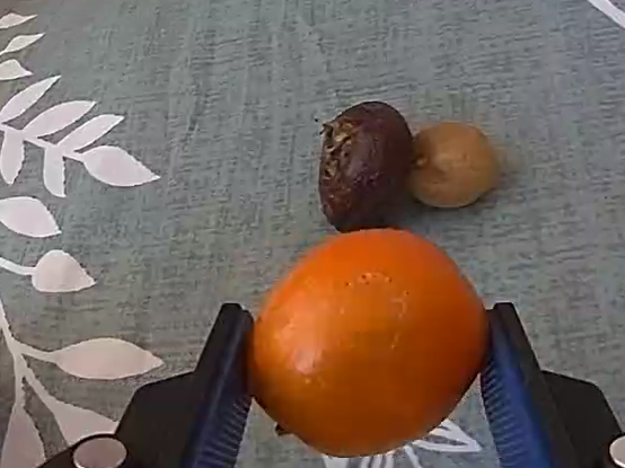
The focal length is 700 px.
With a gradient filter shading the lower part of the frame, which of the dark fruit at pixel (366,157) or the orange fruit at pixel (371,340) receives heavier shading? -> The orange fruit.
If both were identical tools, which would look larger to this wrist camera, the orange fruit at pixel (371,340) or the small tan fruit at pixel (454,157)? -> The orange fruit.
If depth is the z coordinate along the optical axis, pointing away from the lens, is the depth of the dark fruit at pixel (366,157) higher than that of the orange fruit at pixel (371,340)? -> Yes.
